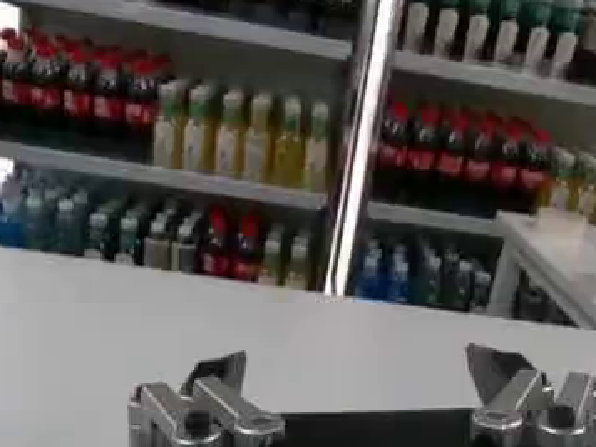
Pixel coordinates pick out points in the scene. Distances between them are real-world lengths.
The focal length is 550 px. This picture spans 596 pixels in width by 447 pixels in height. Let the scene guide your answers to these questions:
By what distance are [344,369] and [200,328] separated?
0.135m

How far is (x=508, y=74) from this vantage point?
1.243m

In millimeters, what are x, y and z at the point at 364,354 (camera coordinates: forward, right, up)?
(499, 62, -121)

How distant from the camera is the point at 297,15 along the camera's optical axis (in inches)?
50.51

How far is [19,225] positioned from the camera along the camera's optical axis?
1374 millimetres

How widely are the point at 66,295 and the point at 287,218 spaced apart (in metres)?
1.029

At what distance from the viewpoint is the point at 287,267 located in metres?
1.404

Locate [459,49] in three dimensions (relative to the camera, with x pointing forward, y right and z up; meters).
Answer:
(1.280, 0.384, 0.411)

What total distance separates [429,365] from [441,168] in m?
0.884

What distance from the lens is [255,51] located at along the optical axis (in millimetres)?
1574

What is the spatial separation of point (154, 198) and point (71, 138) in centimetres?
30.1

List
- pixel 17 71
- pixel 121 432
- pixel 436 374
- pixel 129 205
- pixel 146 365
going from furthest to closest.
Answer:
pixel 129 205 → pixel 17 71 → pixel 436 374 → pixel 146 365 → pixel 121 432

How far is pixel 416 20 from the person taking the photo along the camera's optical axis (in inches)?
48.61

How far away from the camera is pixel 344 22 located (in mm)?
1280

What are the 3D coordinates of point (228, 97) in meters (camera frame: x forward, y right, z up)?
(1.304, -0.158, 0.291)

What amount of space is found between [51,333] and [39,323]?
20 mm

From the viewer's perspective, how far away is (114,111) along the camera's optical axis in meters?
1.305

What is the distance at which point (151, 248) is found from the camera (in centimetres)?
136.7

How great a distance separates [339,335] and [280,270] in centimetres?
86.6

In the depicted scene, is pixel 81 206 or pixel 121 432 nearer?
pixel 121 432

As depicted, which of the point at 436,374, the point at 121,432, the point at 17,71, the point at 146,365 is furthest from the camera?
the point at 17,71

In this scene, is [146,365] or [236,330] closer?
[146,365]

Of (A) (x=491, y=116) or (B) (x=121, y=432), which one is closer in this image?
(B) (x=121, y=432)
